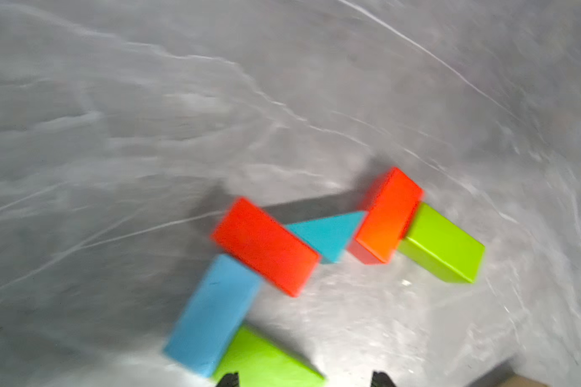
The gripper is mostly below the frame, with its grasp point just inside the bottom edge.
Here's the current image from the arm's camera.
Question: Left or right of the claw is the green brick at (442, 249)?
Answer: I'm going with right.

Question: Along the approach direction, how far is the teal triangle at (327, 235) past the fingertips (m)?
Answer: The teal triangle at (327, 235) is 0.094 m ahead.

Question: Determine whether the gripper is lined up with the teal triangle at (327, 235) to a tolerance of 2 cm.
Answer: yep

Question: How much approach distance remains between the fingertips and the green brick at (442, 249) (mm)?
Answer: The green brick at (442, 249) is 108 mm ahead.

